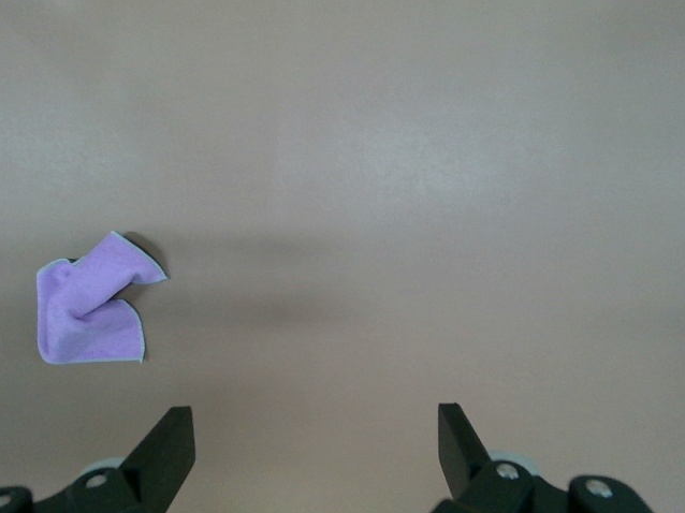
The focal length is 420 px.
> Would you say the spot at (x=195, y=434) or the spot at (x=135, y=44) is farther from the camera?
spot at (x=195, y=434)
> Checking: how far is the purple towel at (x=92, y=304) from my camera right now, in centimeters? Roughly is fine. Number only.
54
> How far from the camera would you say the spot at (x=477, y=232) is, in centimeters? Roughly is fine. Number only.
57
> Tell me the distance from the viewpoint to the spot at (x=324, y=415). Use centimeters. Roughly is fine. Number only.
61
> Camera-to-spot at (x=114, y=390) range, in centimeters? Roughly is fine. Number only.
61
